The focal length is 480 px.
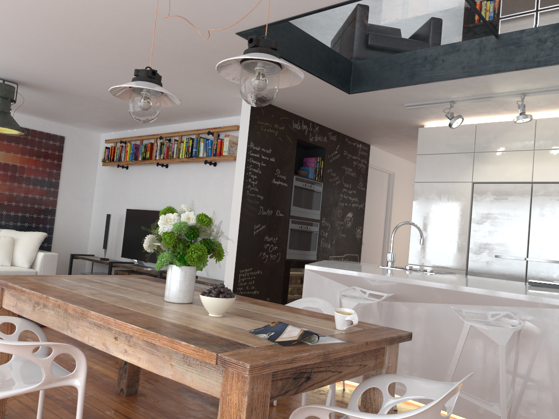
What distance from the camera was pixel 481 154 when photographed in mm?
4970

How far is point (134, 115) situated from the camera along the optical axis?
2.52m

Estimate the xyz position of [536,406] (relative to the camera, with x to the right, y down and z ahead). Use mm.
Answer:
(1462, 1118, 2750)

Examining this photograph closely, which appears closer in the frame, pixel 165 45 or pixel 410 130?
pixel 165 45

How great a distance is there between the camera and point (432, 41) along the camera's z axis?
402cm

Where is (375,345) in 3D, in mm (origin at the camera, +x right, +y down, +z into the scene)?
(349, 491, 1753)

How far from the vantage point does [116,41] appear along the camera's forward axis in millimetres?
3885

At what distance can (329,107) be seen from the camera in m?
5.21

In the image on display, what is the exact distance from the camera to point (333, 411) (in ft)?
4.75

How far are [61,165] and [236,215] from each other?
13.1ft

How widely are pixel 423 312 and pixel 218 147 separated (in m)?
3.42

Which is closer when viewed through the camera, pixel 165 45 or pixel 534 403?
pixel 534 403

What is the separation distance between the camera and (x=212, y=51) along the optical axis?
389cm

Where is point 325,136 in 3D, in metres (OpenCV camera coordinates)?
(0.58, -0.92, 6.08)

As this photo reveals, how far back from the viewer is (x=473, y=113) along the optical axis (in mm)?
4906

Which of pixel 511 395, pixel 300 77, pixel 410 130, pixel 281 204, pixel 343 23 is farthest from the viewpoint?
pixel 410 130

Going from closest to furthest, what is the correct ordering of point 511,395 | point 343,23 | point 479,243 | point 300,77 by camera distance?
point 300,77
point 511,395
point 343,23
point 479,243

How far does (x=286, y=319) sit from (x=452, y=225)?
3583 mm

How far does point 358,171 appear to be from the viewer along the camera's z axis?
6709 millimetres

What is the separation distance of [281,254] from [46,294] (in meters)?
3.62

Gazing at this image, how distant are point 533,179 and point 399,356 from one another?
94.7 inches

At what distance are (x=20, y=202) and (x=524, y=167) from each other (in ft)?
21.9

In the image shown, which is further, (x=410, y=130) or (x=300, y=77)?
(x=410, y=130)
